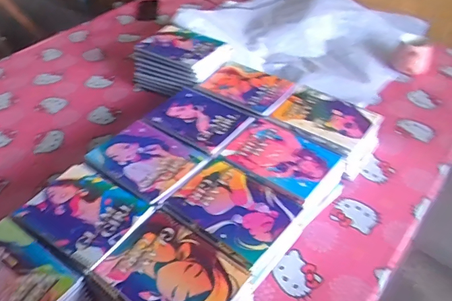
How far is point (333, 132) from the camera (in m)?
0.89
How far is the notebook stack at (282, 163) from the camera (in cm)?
84.2
